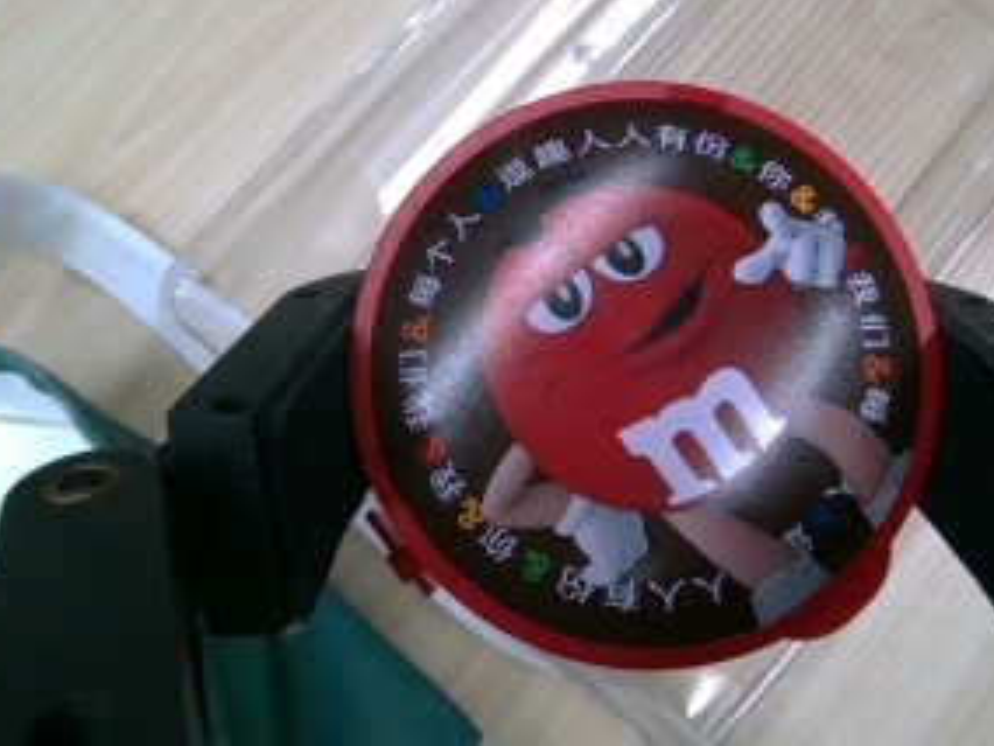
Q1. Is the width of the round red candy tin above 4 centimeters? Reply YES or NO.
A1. YES

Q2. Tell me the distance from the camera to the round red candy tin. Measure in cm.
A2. 8.4 centimeters

